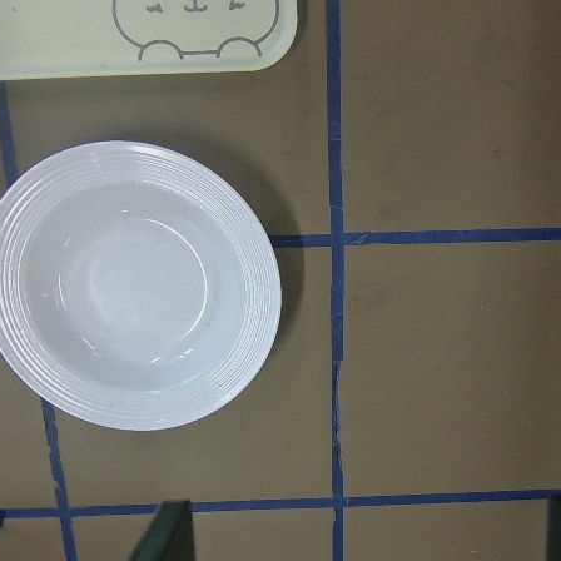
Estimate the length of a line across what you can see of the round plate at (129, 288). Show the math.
Actual size ≈ 22.2 cm
Edge pixels: (128, 142), (128, 428)
Size in pixels = 428 - 142 = 286 px
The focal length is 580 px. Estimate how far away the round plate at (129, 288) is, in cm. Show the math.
Depth = focal length · actual size / size in pixels = 580 · 22.2 / 286 = 45.0 cm
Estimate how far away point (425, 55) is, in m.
0.424
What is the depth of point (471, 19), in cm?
41.8
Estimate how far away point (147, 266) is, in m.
0.455
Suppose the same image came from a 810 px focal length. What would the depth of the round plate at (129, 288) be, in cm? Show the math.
Depth = focal length · actual size / size in pixels = 810 · 22.2 / 286 = 62.9 cm
